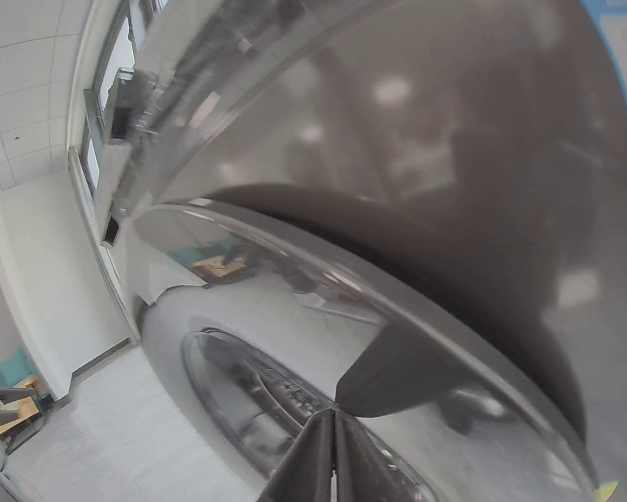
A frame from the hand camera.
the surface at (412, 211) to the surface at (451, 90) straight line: 3.2 cm.
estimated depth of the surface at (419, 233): 6.3 cm.
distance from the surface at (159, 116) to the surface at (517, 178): 14.9 cm.
